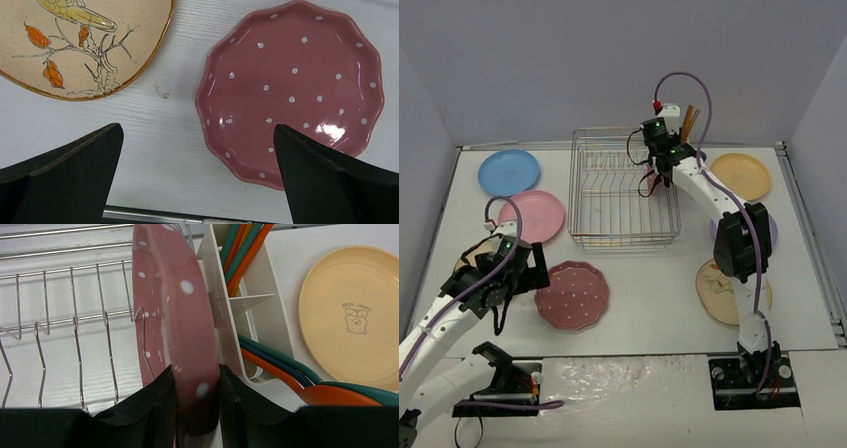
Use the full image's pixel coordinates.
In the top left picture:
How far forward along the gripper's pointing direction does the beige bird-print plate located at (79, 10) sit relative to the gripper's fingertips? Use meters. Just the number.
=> 0.138
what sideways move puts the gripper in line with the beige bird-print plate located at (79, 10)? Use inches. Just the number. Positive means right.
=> -4.6
